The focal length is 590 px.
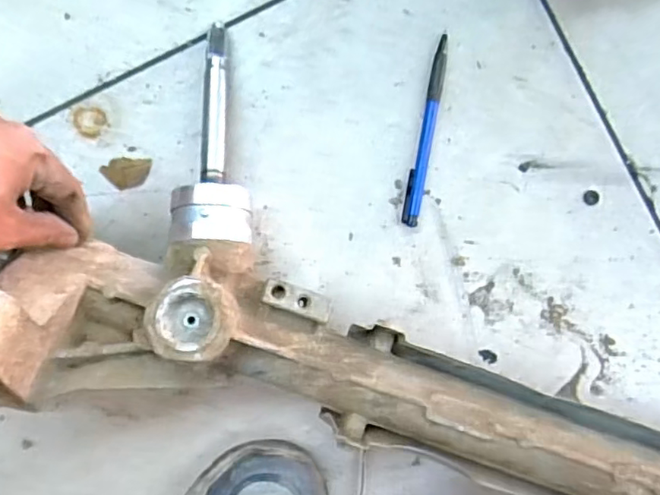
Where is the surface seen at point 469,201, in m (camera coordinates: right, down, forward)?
(0.100, -0.033, 0.423)

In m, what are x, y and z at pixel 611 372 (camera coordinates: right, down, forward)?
(0.197, 0.088, 0.417)

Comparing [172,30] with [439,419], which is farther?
[172,30]

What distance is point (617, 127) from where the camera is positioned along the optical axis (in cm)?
41.7

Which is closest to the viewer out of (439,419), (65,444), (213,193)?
(439,419)

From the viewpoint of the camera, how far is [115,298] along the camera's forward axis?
34.1cm

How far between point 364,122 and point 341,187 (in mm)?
49

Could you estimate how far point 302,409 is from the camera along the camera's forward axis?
421 mm

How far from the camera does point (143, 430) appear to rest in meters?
0.427

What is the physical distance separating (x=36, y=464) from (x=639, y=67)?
20.26 inches

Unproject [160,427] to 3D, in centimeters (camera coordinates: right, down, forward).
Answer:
(-12.2, 13.0, 42.6)

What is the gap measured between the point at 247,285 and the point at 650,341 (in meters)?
0.283

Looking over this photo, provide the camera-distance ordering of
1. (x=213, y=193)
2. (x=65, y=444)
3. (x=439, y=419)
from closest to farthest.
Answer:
(x=439, y=419) → (x=213, y=193) → (x=65, y=444)

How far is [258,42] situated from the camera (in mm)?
428

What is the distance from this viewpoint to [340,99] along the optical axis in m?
0.428

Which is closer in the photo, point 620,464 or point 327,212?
point 620,464

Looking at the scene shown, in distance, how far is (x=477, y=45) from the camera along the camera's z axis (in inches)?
16.60

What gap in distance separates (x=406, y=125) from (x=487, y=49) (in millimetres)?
79

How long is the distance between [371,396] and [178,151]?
0.730 ft

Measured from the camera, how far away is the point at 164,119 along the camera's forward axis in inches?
16.89

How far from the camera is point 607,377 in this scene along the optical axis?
417mm

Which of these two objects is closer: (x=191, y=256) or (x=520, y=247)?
(x=191, y=256)

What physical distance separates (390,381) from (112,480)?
0.225 metres
